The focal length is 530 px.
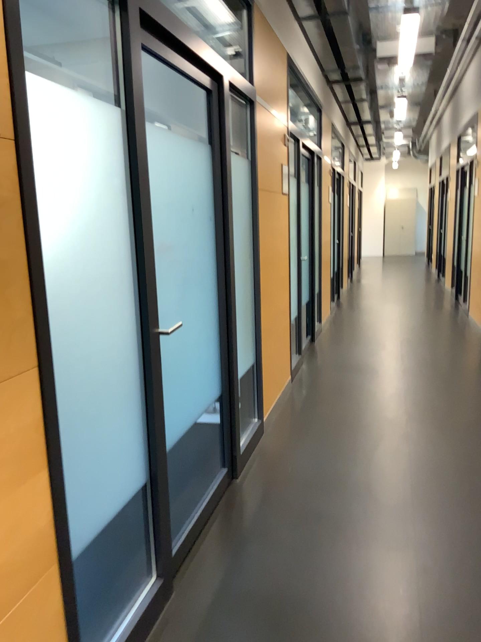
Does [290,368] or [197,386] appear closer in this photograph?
[197,386]

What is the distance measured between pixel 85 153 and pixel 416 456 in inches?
99.7

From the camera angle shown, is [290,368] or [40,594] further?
[290,368]

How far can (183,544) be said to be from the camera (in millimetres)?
2287

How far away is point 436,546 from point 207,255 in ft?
5.40

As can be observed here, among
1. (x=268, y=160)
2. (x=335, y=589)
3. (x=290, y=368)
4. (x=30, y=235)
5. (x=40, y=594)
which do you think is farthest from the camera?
(x=290, y=368)

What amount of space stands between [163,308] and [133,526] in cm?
111

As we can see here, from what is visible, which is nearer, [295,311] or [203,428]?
[203,428]

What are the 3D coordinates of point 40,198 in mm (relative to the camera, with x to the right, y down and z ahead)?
(-476, -285, 1255)

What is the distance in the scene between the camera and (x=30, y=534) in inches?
48.0

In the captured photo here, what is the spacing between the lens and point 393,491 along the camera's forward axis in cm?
273

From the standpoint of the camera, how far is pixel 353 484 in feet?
9.24

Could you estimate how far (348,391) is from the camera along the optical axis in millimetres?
4277

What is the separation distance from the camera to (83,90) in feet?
4.67

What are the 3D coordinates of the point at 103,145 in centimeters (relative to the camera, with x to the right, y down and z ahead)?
(-41, -51, 155)

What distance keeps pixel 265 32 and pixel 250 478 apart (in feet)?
9.35

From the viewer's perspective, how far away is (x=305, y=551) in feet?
7.43

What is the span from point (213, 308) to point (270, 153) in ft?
4.88

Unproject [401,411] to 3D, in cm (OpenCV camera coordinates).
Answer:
(114, 66, 381)

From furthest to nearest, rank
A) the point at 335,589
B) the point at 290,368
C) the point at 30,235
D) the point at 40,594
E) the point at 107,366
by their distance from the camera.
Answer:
1. the point at 290,368
2. the point at 335,589
3. the point at 107,366
4. the point at 40,594
5. the point at 30,235

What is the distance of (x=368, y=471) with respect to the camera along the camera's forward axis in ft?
9.67

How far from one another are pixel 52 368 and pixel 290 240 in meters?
3.27

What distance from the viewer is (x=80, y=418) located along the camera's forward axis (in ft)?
4.74
